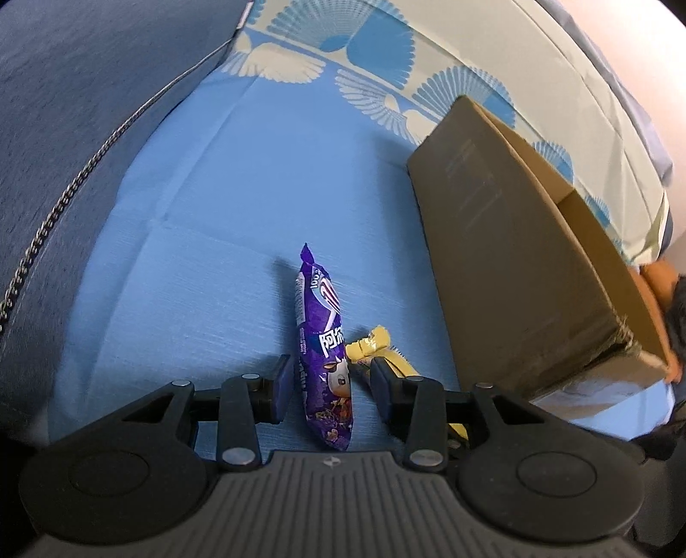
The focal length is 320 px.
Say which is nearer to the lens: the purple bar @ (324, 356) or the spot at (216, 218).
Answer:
the purple bar @ (324, 356)
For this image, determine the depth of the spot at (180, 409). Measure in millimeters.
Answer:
approximately 77 mm
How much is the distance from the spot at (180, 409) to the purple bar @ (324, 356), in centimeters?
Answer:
approximately 8.3 cm
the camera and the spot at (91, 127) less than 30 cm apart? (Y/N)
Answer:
Y
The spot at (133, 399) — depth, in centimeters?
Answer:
approximately 12.6 cm
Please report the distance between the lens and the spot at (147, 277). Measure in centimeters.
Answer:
approximately 16.4 cm
